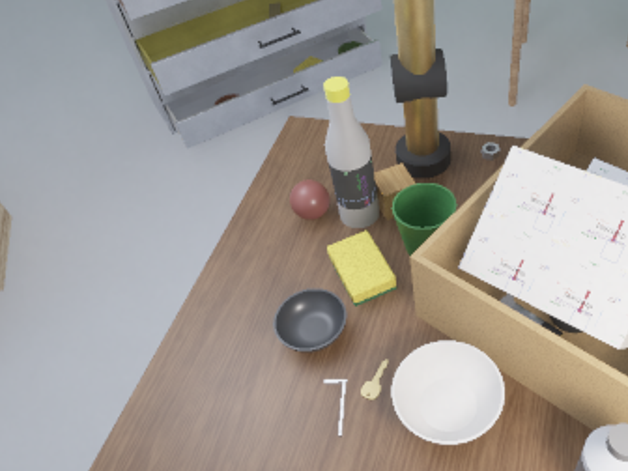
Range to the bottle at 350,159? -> about 0.798m
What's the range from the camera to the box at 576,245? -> about 0.626m
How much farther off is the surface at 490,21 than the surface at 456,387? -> about 1.620m
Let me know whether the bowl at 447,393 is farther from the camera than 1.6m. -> no
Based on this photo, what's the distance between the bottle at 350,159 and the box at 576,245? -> about 0.310m
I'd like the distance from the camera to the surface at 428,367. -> about 0.706m
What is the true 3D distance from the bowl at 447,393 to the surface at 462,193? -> about 0.334m
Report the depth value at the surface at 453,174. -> about 0.934m
